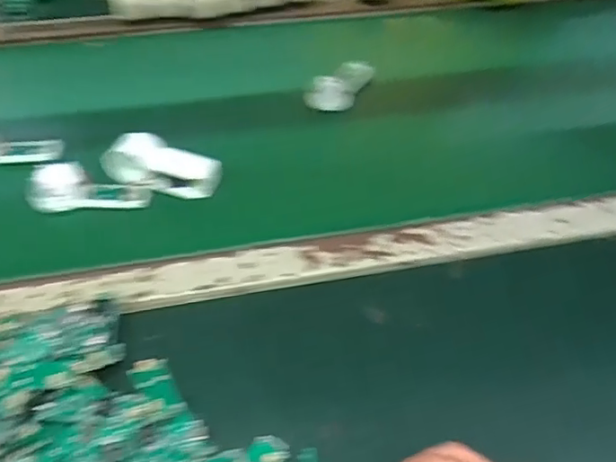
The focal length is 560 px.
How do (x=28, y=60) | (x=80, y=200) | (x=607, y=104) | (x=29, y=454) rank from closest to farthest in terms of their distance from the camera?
(x=29, y=454) → (x=80, y=200) → (x=607, y=104) → (x=28, y=60)

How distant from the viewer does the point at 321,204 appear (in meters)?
0.856

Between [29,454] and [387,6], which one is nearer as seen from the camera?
[29,454]

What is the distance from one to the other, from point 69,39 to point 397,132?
467 millimetres

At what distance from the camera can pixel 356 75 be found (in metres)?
0.636

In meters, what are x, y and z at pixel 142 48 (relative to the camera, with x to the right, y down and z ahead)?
(-0.235, -0.259, 0.797)

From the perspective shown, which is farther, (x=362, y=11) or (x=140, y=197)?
(x=362, y=11)

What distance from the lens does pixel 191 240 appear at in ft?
2.733

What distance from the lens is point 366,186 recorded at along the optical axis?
33.06 inches

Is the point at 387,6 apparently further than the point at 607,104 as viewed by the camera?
Yes

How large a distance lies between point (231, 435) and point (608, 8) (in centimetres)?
80.9

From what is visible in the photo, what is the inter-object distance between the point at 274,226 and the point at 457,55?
14.23 inches

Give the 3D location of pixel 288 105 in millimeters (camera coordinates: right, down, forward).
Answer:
(-29, -188, 845)

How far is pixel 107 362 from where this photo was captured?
383 mm

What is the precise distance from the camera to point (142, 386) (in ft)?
1.254

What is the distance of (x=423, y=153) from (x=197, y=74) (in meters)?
0.354

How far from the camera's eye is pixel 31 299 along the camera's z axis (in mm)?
430

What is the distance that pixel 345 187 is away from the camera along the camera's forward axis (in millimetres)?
844

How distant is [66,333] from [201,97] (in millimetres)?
543

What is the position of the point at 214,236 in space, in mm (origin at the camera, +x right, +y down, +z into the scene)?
(-141, 9, 842)

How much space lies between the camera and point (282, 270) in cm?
45.9

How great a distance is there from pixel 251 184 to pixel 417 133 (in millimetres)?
258

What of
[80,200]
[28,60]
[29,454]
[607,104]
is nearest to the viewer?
[29,454]
